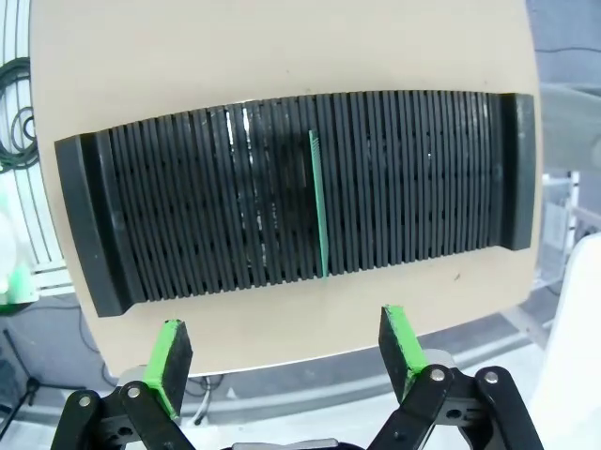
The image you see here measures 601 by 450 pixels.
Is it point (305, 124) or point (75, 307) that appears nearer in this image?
point (305, 124)

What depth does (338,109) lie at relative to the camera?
0.958ft

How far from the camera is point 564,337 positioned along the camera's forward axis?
47.3cm

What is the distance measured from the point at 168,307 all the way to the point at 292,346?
149 mm

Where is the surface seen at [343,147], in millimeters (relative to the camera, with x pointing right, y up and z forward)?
(38, 79, 304)

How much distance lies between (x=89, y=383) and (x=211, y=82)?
1699 millimetres

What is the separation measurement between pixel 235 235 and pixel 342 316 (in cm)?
15.6

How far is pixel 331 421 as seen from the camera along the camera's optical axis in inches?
56.75

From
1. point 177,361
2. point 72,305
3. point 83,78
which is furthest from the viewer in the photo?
point 72,305

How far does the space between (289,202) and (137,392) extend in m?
0.242

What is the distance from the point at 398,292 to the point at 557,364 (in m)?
0.437

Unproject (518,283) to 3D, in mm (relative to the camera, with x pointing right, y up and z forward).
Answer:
(305, -71, 409)

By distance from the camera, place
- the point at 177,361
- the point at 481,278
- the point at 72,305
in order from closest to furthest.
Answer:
the point at 177,361, the point at 481,278, the point at 72,305

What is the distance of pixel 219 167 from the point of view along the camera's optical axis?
0.294 m

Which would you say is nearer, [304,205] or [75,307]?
[304,205]

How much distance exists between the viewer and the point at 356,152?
0.306 meters

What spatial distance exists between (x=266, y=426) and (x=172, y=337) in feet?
5.116

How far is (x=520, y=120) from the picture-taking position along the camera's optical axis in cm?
29.2

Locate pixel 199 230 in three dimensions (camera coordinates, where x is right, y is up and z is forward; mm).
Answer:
(-95, 3, 307)

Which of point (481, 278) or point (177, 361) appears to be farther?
point (481, 278)

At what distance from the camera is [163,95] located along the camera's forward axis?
28.7 cm

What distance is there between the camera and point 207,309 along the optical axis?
0.354 m

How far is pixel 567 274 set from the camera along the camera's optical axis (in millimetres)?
448
